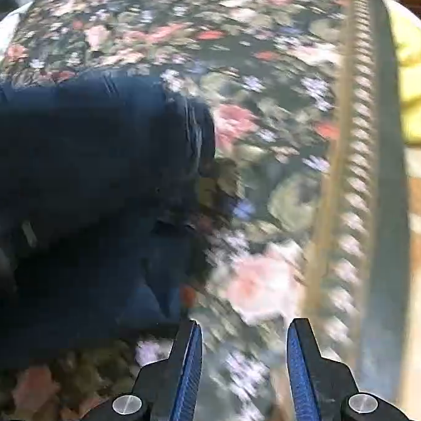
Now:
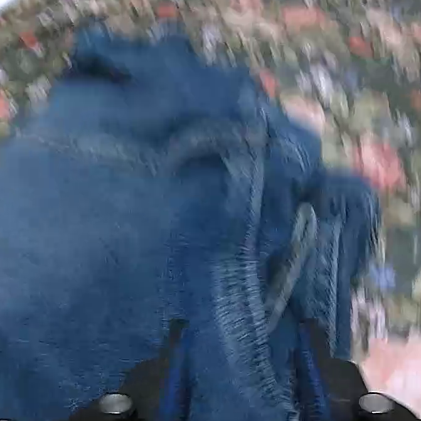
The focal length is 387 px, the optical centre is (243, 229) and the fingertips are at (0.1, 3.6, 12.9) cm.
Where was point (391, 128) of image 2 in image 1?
[240, 90]
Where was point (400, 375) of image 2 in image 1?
[264, 282]
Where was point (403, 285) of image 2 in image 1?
[260, 208]
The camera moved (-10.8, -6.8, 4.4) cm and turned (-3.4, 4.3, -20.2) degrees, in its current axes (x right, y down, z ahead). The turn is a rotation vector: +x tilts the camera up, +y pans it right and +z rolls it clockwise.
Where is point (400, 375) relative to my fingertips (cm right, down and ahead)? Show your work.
Match in image 1: (264, 282)
Lens distortion: too large to triangulate
Estimated depth ≈ 20.4 cm
Right of the camera ≈ 9.4 cm
Down from the camera ≈ 8.7 cm
From the fingertips = (right, down, depth) - fingertips = (9.4, 8.7, 20.4) - (0.1, 3.6, 12.9) = (9.3, 5.1, 7.5) cm
Between the fingers? no
